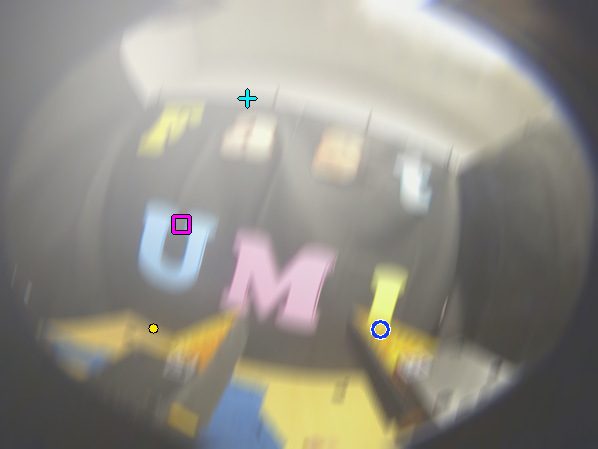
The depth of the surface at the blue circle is one hundred one millimetres.
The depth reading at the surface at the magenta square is six hundred thirty-four millimetres.
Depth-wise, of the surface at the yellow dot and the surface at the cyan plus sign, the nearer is the surface at the yellow dot.
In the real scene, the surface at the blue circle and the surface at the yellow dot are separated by nine hundred thirty-one millimetres, point to point.
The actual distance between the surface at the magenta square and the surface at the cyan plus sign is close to eight hundred four millimetres.
